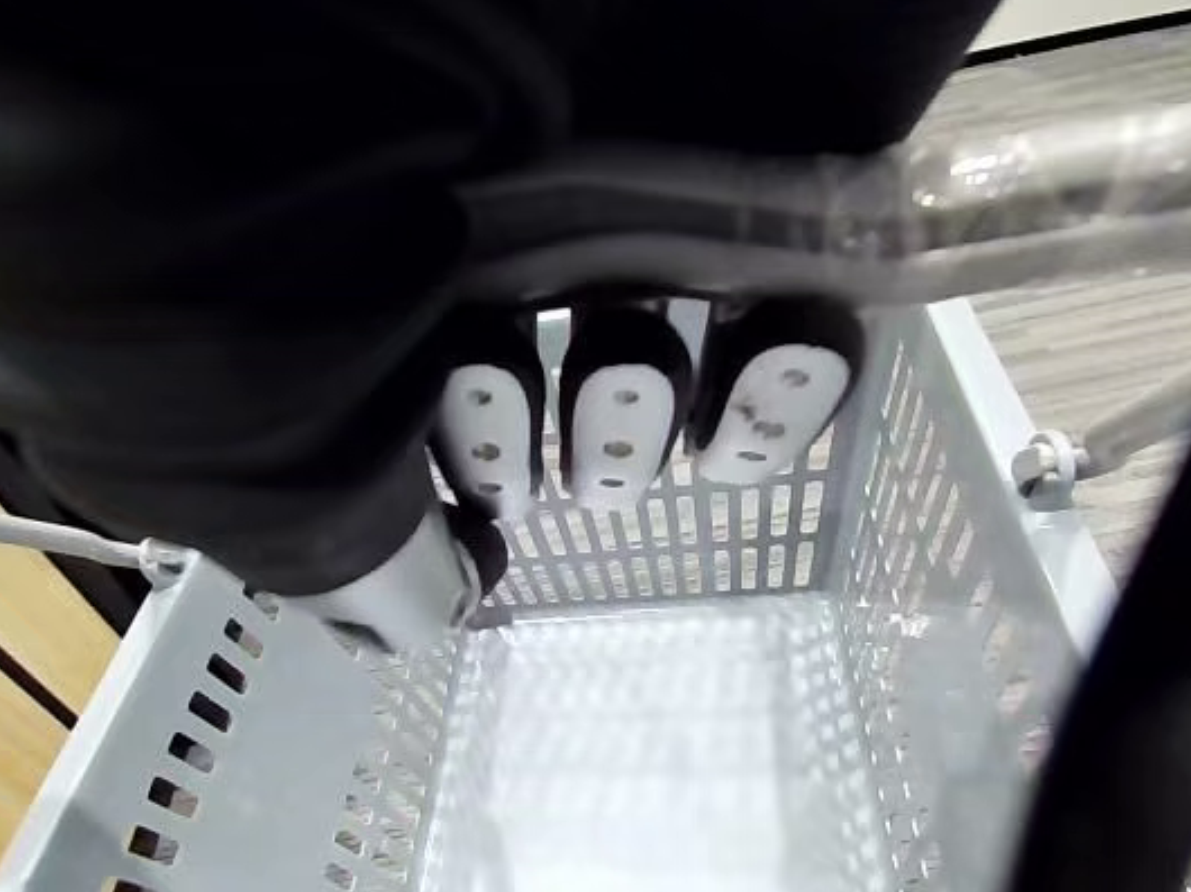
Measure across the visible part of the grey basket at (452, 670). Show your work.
Real size ≈ 23.1 cm
Opposite edges: (111, 670), (1073, 670)
Size in the image = 1073 − 111 = 962 px
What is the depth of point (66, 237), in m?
0.046
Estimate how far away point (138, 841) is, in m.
0.191
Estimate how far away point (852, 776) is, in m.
0.304
